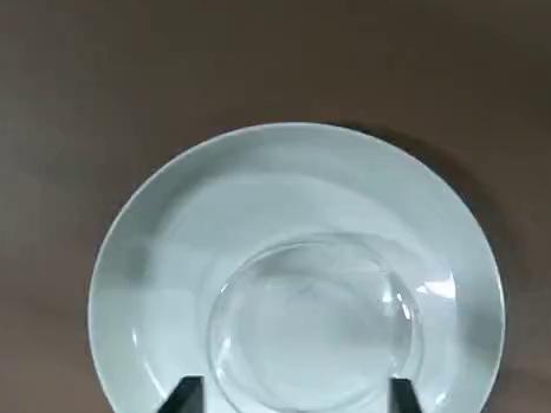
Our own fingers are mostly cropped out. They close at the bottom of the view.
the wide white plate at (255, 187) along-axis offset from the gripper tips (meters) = 0.052
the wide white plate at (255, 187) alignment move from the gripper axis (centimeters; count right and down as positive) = [-2.1, -7.0]
